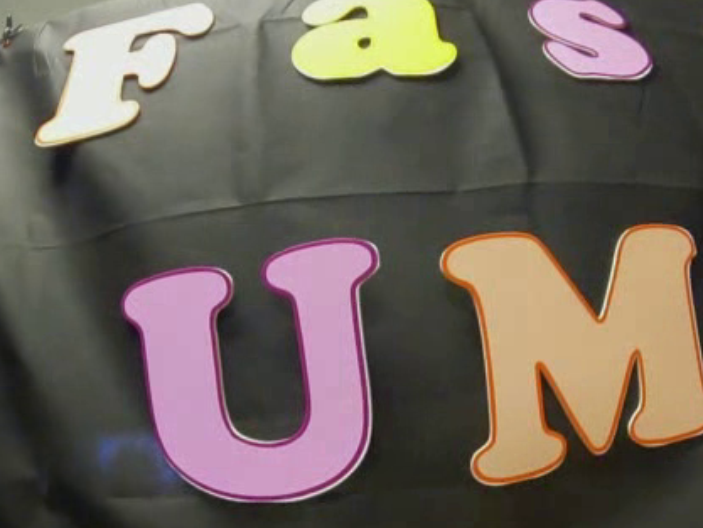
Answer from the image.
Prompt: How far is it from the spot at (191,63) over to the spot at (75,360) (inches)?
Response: 20.3 inches.

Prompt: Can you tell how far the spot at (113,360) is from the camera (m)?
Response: 0.604 meters.

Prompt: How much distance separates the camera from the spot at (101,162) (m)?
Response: 0.692 meters.

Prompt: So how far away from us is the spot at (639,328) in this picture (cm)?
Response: 57.2 centimeters.

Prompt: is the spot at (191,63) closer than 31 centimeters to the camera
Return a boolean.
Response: False

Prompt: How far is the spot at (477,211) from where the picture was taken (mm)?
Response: 615 millimeters.

